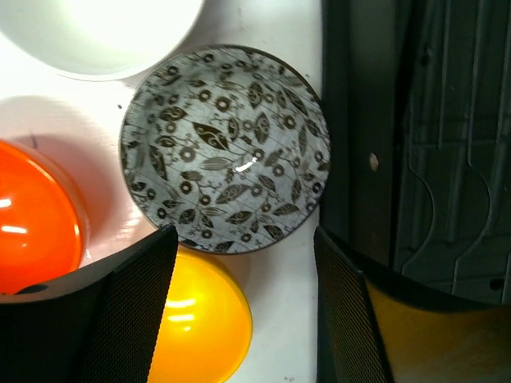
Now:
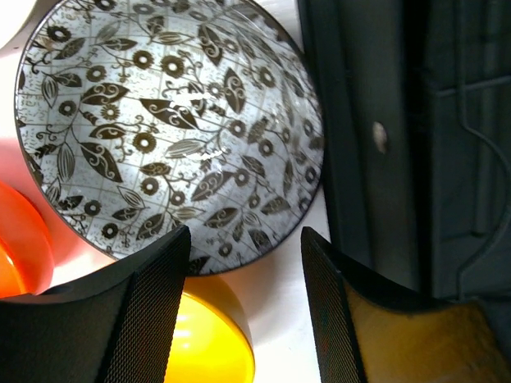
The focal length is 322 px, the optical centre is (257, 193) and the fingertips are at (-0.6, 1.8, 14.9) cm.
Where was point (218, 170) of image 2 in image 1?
[238, 183]
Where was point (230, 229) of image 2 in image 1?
[248, 225]
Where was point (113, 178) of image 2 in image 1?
[162, 176]
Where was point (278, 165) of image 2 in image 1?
[287, 183]
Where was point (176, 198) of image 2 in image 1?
[204, 199]
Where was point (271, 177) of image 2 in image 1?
[281, 191]
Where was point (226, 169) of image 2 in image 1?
[245, 183]
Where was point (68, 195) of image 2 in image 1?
[138, 180]
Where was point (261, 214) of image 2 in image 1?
[273, 215]
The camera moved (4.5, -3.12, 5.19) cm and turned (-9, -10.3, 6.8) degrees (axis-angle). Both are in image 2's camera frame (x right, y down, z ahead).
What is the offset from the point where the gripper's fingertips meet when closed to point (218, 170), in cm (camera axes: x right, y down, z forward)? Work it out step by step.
In image 1: (238, 183)
Lens distortion: small
Corrected for the turn = (238, 183) rotated by (9, 10.3, -6.8) degrees = (292, 130)
Disparity in x = 292 - 218 = 74 px
Pixels from centre = 292 - 257 = 35 px
Depth = (focal length * move right - pixels from centre * move ahead) / disparity = (322 * 4.5 - 35 * 5.19) / 74 = (1449 - 181.65) / 74 = 1267.35 / 74 = 17.1 cm
Right of the camera = (x - centre x) * depth / focal length = (218 - 257) * 17.1 / 322 = -2.1 cm
Down from the camera = (y - centre y) * depth / focal length = (170 - 193) * 17.1 / 322 = -1.2 cm
From the fingertips = (right, down, depth) - fingertips = (-2.1, -1.2, 17.1) - (-0.6, 1.8, 14.9) = (-1.5, -3.0, 2.2) cm
Is that point where the fingertips would close? no
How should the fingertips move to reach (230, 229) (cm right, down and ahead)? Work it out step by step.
In image 1: (248, 225)
Lens distortion: small
Corrected for the turn = (248, 225) rotated by (9, 10.3, -6.8) degrees = (307, 172)
Disparity in x = 307 - 230 = 77 px
Pixels from centre = 307 - 257 = 50 px
Depth = (focal length * move right - pixels from centre * move ahead) / disparity = (322 * 4.5 - 50 * 5.19) / 77 = (1449 - 259.5) / 77 = 1189.5 / 77 = 15.4 cm
Right of the camera = (x - centre x) * depth / focal length = (230 - 257) * 15.4 / 322 = -1.3 cm
Down from the camera = (y - centre y) * depth / focal length = (229 - 193) * 15.4 / 322 = 1.7 cm
From the fingertips = (right, down, depth) - fingertips = (-1.3, 1.7, 15.4) - (-0.6, 1.8, 14.9) = (-0.7, -0.1, 0.5) cm
Is that point where the fingertips would close? yes
